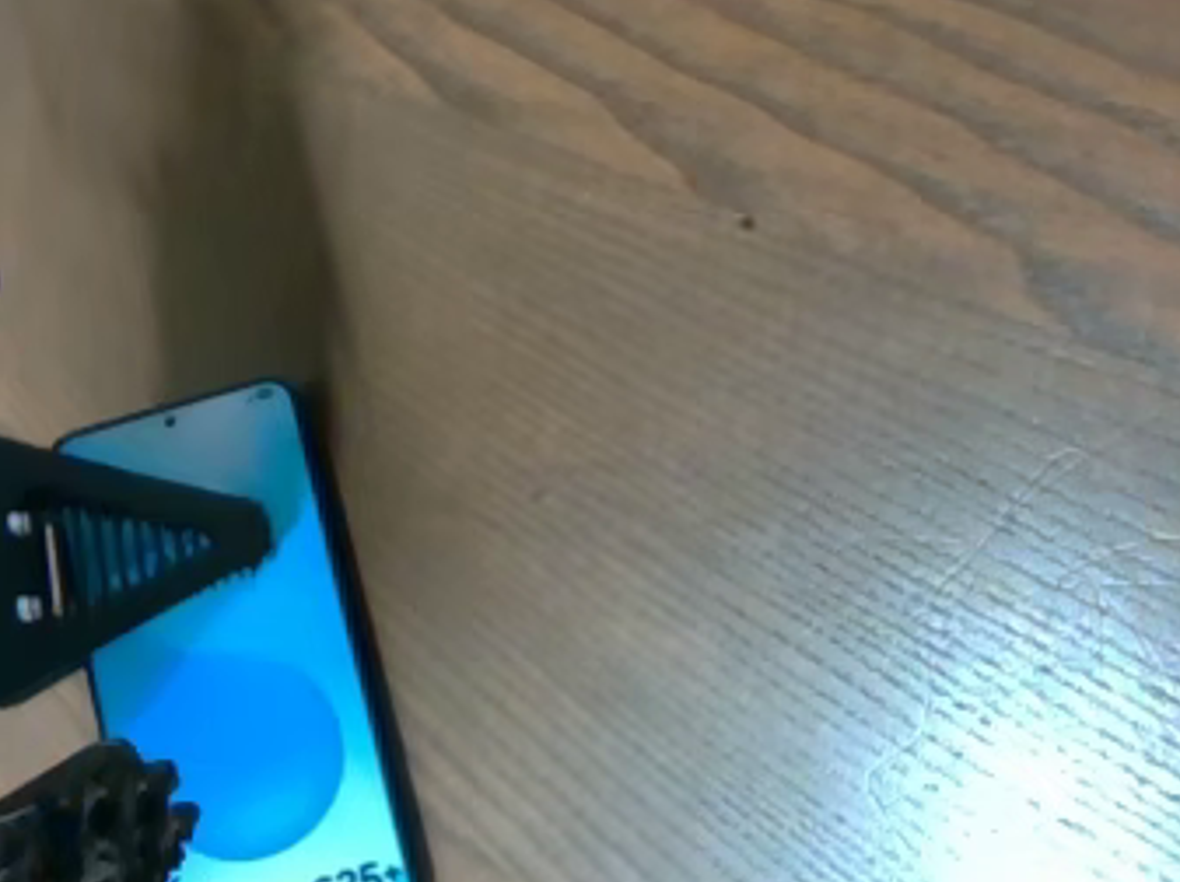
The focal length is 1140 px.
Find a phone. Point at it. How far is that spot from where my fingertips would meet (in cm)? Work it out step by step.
Where the fingertips would meet: at (684, 807), depth ≈ 9.5 cm
Phone: at (243, 687), depth ≈ 31.1 cm
Ahead = object depth − fingertip depth = 31.1 − 9.5 = 21.6 cm
Right of the fingertips ≈ -12.1 cm
Down from the fingertips ≈ 4.7 cm
Straight-line distance = √(ahead² + right² + down²) = √(21.6² + (-12.1)² + 4.7²) = 25.2 cm
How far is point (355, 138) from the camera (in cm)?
31.9
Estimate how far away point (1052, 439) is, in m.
0.206
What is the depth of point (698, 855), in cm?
25.6
